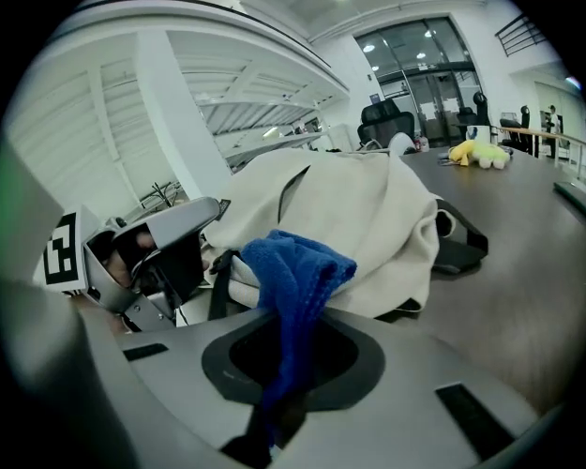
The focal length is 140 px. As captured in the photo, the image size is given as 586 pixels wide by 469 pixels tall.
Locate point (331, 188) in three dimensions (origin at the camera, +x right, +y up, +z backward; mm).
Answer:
(49, 59, -171)

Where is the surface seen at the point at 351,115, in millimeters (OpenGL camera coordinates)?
(1928, 4014, -3718)

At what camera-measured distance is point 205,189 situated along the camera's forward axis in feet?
2.107

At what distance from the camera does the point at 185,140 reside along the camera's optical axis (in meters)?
0.538

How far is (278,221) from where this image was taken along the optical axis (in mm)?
169

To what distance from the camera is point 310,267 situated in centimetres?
8.7

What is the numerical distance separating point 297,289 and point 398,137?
104.0 centimetres

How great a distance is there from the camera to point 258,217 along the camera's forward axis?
17.8 centimetres

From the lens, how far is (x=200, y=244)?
5.56 inches

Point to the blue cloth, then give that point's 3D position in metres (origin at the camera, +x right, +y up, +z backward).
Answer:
(297,265), at (0.003, -0.022, -0.095)

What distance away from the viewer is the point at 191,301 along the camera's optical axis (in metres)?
0.243

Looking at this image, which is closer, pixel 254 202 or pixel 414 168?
pixel 254 202

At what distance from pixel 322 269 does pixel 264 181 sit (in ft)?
0.695

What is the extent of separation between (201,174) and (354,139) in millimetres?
5363

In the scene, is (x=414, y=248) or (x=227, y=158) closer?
(x=414, y=248)

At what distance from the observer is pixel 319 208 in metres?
0.159

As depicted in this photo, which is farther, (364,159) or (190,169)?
(190,169)

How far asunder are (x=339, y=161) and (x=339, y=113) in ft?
18.648
